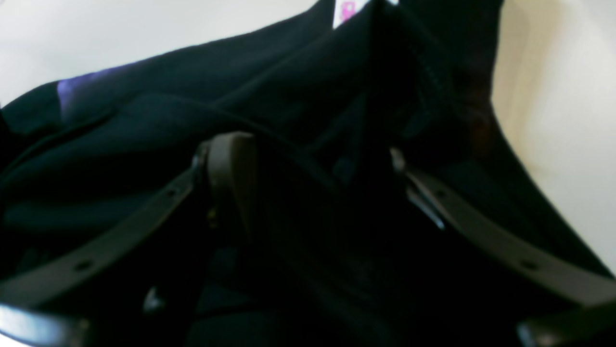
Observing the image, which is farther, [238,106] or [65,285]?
[238,106]

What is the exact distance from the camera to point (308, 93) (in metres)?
0.116

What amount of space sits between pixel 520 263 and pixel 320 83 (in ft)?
0.303

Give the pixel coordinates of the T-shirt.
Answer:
(202,126)

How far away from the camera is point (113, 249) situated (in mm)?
58

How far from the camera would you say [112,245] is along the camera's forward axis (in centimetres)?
5.9

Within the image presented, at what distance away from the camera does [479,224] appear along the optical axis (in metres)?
0.065

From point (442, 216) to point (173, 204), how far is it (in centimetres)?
7.4

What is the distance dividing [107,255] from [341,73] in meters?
0.101

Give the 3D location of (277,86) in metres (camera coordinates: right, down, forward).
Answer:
(-0.014, -0.039, 0.119)

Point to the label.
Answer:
(344,12)

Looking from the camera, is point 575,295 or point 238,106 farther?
point 238,106

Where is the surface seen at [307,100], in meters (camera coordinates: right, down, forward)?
(-0.001, -0.032, 0.116)

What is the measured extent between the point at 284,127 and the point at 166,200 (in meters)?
0.058

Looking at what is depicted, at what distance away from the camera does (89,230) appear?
0.127m

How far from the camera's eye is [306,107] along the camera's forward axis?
0.116 meters

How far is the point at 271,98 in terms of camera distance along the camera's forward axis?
11.9 centimetres

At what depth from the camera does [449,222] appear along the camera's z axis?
0.068 metres
